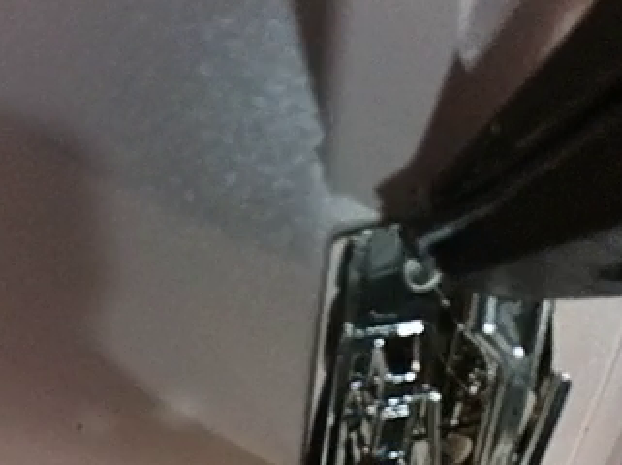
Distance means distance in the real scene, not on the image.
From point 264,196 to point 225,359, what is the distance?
21 mm

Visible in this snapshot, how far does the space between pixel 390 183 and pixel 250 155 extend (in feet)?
0.053

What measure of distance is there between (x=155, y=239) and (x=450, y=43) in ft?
0.121

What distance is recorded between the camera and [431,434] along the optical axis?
0.092 metres

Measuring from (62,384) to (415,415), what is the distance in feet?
0.155

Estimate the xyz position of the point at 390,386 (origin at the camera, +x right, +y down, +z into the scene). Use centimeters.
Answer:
(1.0, 2.0, 8.5)

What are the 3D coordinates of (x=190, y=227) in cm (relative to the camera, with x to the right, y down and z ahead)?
(-1.2, 0.0, 6.6)

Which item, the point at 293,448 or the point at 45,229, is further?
the point at 293,448

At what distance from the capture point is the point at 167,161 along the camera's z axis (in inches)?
2.46

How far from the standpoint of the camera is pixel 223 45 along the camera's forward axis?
59 mm

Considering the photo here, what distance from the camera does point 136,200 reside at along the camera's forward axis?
0.207ft

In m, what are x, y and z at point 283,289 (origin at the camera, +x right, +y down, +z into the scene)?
(-0.003, 0.006, 0.073)

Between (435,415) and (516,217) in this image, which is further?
(435,415)

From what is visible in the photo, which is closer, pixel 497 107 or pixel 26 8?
pixel 26 8

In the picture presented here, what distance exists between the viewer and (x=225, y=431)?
0.080 metres

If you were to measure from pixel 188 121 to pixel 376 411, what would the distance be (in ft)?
0.156

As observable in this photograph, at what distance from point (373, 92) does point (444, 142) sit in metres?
0.011

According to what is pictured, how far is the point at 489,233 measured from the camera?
6.7 cm

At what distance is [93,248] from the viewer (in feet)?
0.210

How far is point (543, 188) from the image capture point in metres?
0.059

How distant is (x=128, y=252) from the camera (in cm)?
6.5
